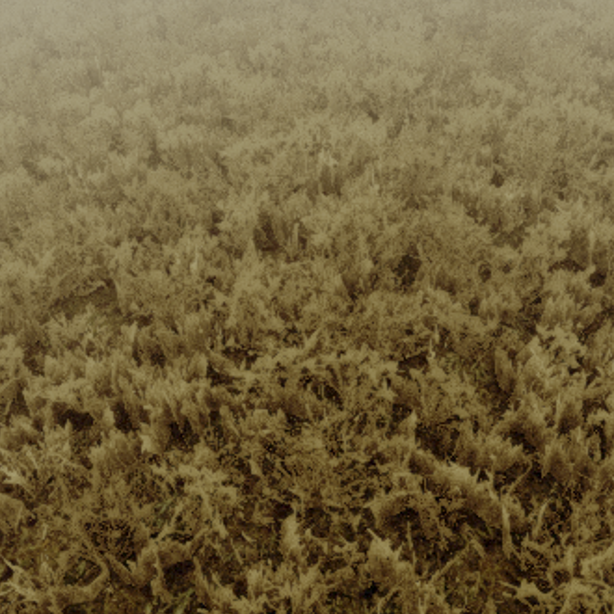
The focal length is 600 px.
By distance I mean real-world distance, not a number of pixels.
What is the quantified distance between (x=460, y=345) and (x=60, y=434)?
266 centimetres

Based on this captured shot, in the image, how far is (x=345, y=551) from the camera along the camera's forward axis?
337cm

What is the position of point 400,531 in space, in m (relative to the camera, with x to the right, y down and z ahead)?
(0.49, 1.17, 3.54)

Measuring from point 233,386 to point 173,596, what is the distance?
112 cm

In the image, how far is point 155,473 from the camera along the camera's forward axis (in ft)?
11.5

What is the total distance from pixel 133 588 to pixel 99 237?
2.57 metres

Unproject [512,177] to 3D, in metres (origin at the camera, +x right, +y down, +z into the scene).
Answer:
(1.85, -1.19, 5.38)

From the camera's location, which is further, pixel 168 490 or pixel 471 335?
pixel 471 335

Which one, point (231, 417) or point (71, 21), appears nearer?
point (231, 417)

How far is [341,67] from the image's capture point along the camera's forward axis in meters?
6.35

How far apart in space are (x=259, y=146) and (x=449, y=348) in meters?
2.60

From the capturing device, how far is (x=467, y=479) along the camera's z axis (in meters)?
3.50

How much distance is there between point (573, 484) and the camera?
11.1 ft

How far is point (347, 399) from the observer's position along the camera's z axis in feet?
12.3

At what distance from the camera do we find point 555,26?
300 inches

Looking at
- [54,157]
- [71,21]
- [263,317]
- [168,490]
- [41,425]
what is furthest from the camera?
[71,21]

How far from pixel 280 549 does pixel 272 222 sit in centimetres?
253

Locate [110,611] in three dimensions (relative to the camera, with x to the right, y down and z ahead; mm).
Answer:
(-995, 1483, 3253)

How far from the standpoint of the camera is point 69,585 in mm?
3046

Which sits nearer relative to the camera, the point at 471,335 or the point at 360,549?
the point at 360,549

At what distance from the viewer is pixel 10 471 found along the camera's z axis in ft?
10.8

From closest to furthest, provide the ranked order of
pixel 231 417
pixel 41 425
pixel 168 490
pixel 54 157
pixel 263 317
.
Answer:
pixel 168 490 → pixel 231 417 → pixel 41 425 → pixel 263 317 → pixel 54 157

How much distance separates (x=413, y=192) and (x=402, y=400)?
2.11 m
